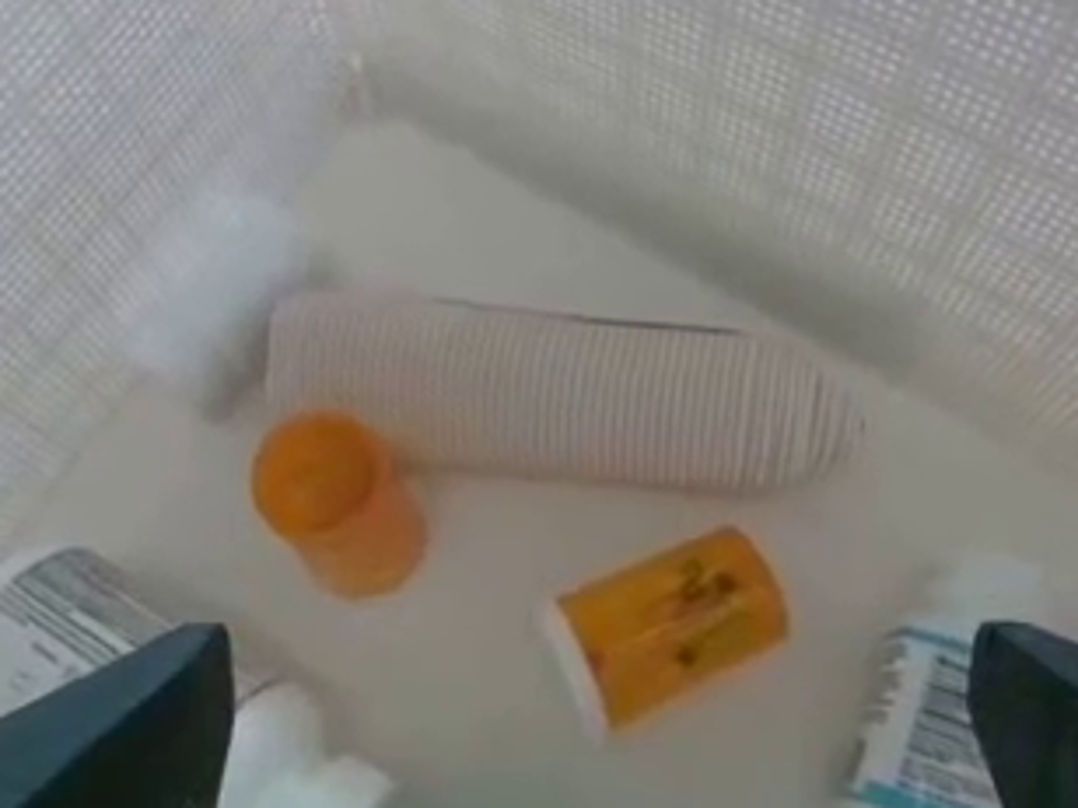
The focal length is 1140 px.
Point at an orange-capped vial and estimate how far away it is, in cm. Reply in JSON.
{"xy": [330, 498], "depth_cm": 34.5}
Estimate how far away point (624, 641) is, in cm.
33.9
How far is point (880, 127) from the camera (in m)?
0.297
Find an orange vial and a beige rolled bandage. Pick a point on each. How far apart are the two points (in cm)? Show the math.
Orange vial: pixel (677, 627), depth: about 34.1 cm
Beige rolled bandage: pixel (561, 393), depth: about 37.0 cm
Gap across the image: about 8.0 cm
Depth gap = 37.0 - 34.1 = 2.9 cm
Distance = sqrt(gap across the image^2 + depth gap^2) = sqrt(8.0^2 + 2.9^2) = 8.5 cm
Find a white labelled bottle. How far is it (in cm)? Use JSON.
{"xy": [61, 624], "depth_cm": 30.8}
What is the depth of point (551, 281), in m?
0.402
